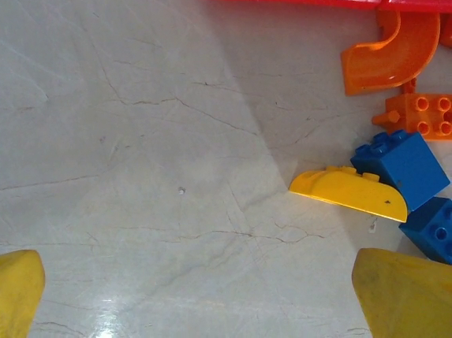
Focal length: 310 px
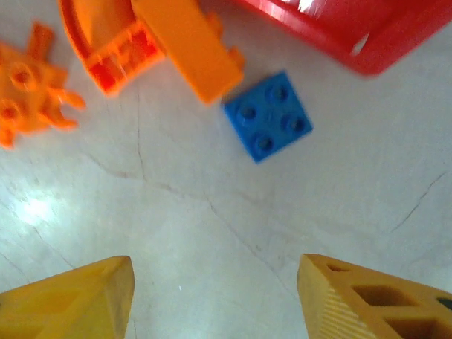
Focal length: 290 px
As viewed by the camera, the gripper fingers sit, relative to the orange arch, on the right.
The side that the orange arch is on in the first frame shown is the right.
